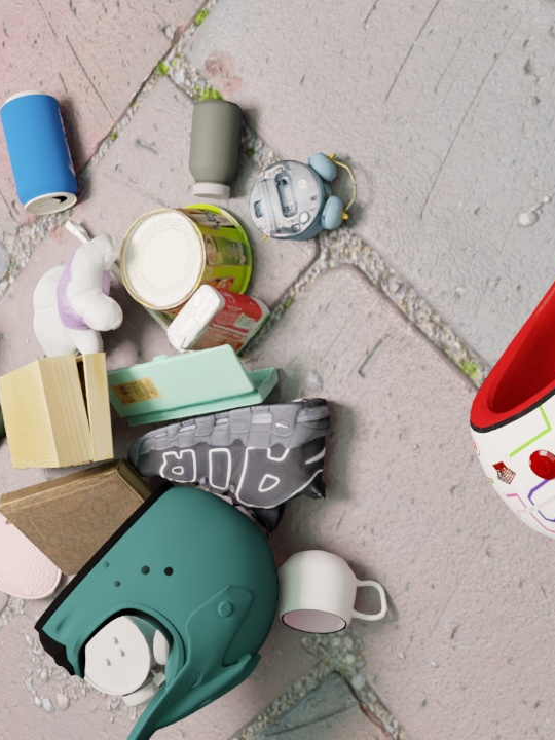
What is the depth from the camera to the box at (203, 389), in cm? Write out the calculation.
Edges: (109, 400), (276, 370)
Real size parallel to the image plane ≈ 19.8 cm
Size in pixels = √((276 − 109)² + (400 − 370)²) = 170 px
Focal length ≈ 940 px
Distance from the camera = focal length × real size / size in pixels = 940 × 19.8 / 170 = 109.5 cm
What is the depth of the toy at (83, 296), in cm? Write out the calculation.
Edges: (90, 239), (90, 354)
Real size parallel to the image plane ≈ 14.2 cm
Size in pixels = 354 − 239 = 115 px
Distance from the camera = focal length × real size / size in pixels = 940 × 14.2 / 115 = 116.1 cm
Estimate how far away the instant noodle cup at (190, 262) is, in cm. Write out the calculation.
Edges: (119, 262), (253, 262)
Real size parallel to the image plane ≈ 15.9 cm
Size in pixels = 253 − 119 = 134 px
Distance from the camera = focal length × real size / size in pixels = 940 × 15.9 / 134 = 111.5 cm
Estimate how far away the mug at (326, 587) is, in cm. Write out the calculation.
Edges: (279, 595), (387, 595)
Real size parallel to the image plane ≈ 11.9 cm
Size in pixels = 387 − 279 = 108 px
Distance from the camera = focal length × real size / size in pixels = 940 × 11.9 / 108 = 103.6 cm
